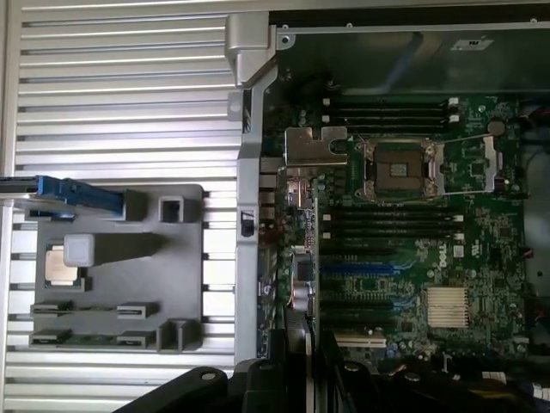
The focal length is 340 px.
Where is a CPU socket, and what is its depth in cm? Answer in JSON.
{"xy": [401, 165], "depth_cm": 39.9}
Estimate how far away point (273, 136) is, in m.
0.412
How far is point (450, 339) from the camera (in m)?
0.384
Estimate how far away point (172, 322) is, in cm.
41.4
